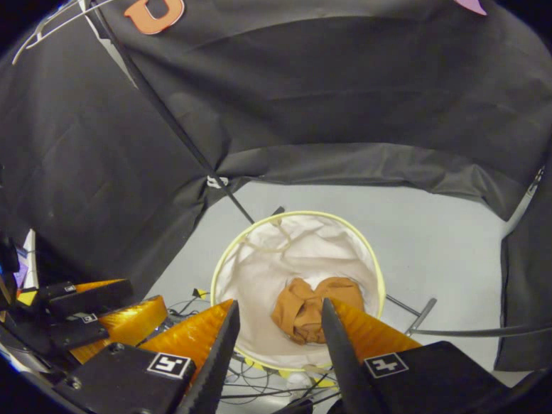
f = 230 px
What's the depth to pixel (418, 278)?
(1) 0.637 m
(2) 4.072 m
(3) 2.194 m
(4) 1.182 m
1
Measure the straight-line distance from pixel (198, 238) to pixel (207, 177).
(1) 0.372 m
(2) 0.170 m
(3) 0.078 m
(4) 0.812 m
1
Check if pixel (231, 102) is closer to camera than pixel (198, 238).
(1) No
(2) Yes
2
Compute the depth of pixel (469, 215) in camera coordinates.
(1) 0.310 m
(2) 0.454 m
(3) 0.663 m
3
What's the camera's distance to pixel (207, 177)?
(1) 1.157 m
(2) 0.349 m
(3) 0.636 m
1
